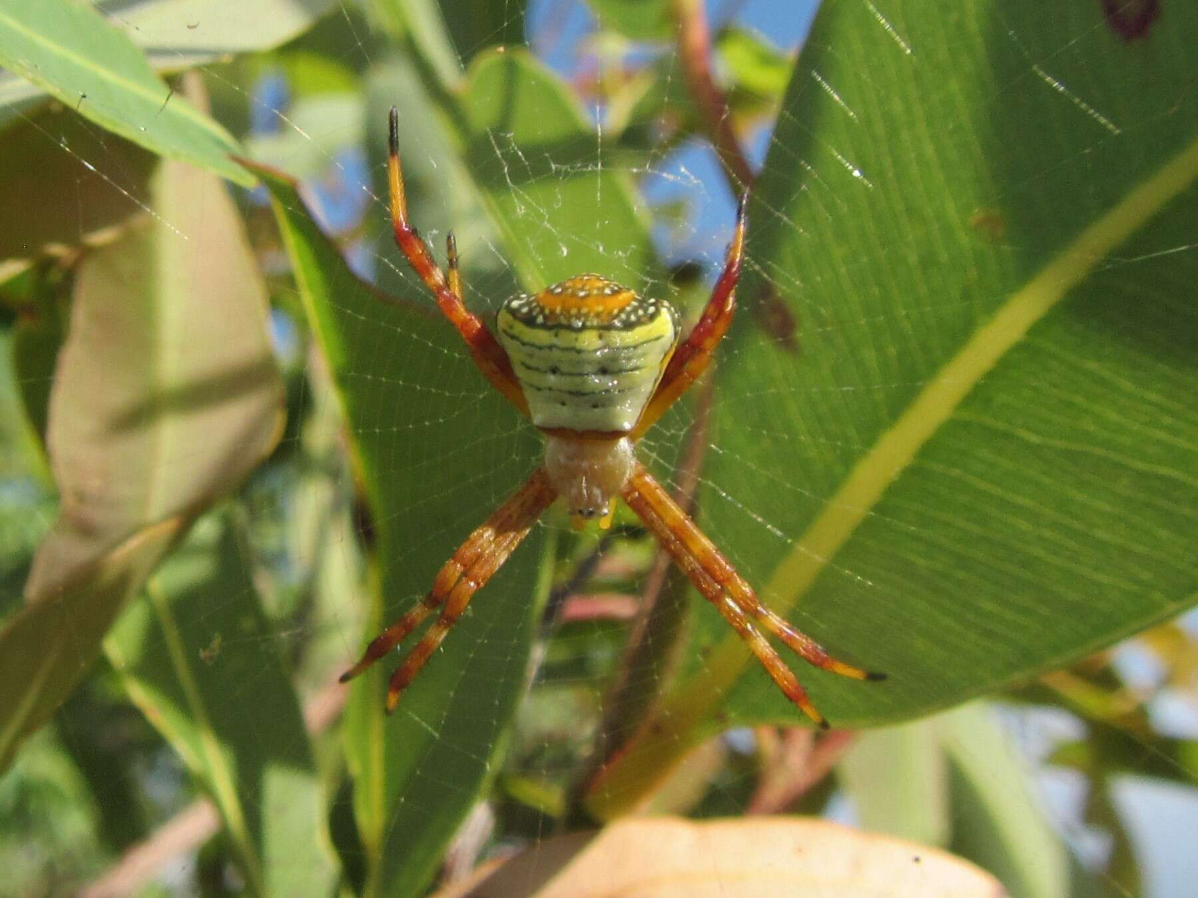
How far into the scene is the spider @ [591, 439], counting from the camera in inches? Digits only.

3.5

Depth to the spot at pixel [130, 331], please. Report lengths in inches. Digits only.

3.2

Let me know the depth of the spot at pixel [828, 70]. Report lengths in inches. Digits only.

2.8

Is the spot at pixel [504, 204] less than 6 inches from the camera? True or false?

True

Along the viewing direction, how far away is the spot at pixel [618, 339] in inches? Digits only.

3.1

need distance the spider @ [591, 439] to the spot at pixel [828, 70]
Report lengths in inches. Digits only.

1.1

